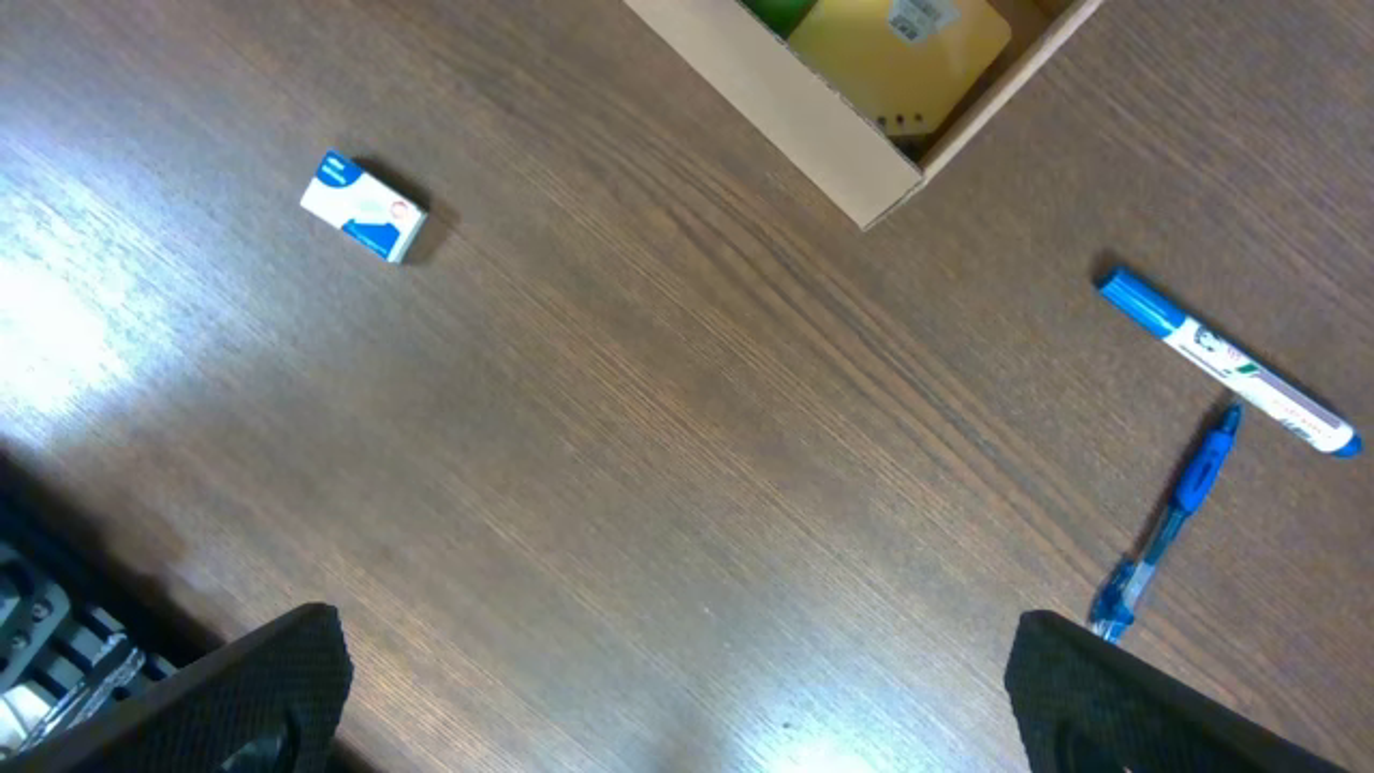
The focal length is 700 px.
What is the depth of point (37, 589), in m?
0.338
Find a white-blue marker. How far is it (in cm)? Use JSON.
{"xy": [1132, 297], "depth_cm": 31.9}
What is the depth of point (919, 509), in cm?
34.2
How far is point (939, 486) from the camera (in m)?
0.341
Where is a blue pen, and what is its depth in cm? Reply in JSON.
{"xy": [1119, 598], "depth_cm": 33.5}
